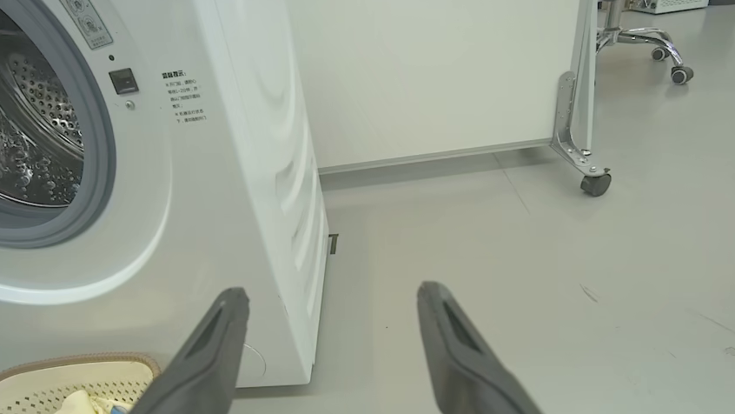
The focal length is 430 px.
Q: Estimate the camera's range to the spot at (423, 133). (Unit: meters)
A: Somewhere near 1.056 m.
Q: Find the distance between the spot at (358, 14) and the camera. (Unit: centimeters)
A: Estimated at 91.5 cm.
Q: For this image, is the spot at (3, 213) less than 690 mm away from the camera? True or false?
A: true
